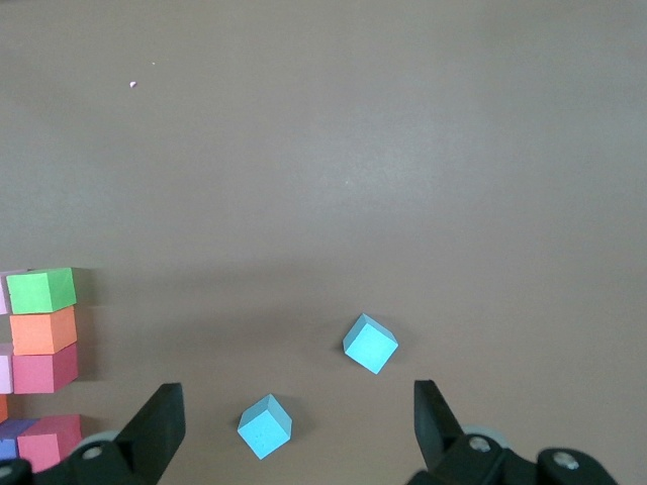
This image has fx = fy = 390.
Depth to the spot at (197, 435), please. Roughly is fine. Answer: Roughly 66 centimetres
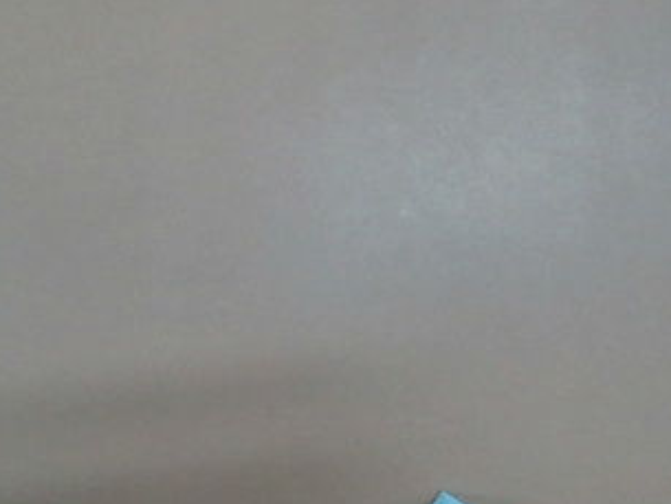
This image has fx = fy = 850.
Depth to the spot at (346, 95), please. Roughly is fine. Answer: Roughly 65 centimetres
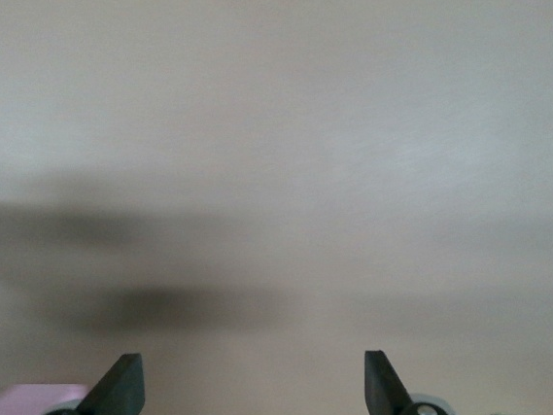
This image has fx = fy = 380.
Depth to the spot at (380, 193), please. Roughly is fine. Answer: Roughly 33 centimetres
